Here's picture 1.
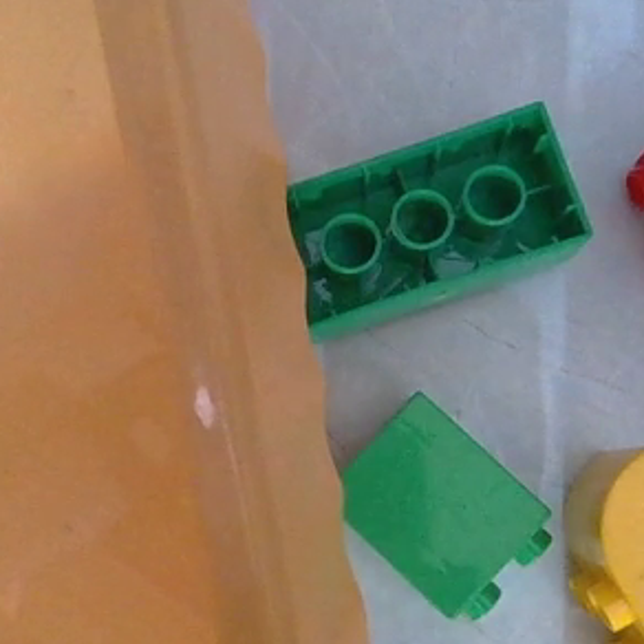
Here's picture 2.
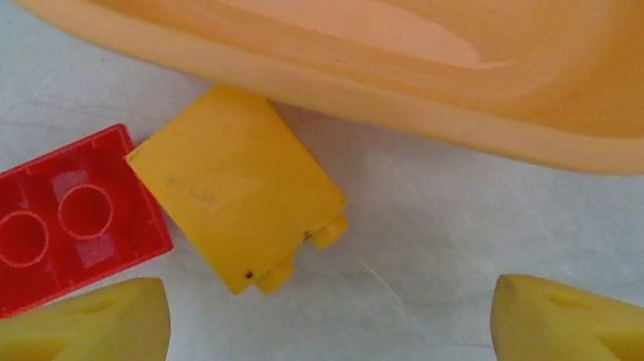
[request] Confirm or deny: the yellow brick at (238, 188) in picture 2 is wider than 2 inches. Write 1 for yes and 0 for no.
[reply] 0
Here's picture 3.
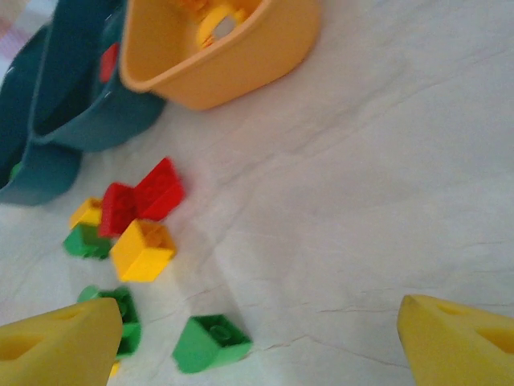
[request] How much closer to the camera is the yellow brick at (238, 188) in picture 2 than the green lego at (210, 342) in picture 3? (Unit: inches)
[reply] 2.7 inches
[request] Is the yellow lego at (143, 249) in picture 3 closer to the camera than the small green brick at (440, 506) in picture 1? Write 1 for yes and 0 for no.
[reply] 0
